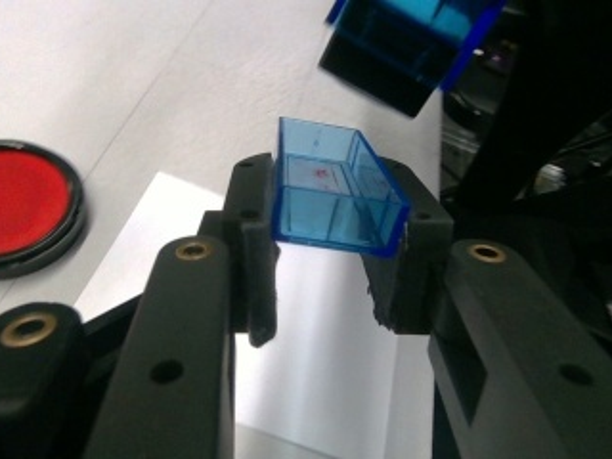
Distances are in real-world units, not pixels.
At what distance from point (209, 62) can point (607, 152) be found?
796 millimetres

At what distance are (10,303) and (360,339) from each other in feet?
0.521

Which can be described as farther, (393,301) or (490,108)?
(490,108)

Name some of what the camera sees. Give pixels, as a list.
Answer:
- clear blue plastic cap (333,192)

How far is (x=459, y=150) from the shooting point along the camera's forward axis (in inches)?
50.61

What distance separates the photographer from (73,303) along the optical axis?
177 millimetres

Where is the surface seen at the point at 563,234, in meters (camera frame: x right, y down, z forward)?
(0.200, 0.004, 0.330)

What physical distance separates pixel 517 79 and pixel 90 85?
356 mm

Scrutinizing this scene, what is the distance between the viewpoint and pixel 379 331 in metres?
0.214

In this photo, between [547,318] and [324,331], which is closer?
[547,318]

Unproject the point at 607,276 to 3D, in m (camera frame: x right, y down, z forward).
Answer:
(0.216, 0.034, 0.305)

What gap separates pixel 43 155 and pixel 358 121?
197mm

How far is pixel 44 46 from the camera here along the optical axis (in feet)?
0.813

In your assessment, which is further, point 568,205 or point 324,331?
point 568,205

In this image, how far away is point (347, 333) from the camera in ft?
0.681

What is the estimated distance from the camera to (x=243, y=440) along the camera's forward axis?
6.66 inches

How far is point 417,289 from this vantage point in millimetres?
90

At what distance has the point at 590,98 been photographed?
37.3 cm
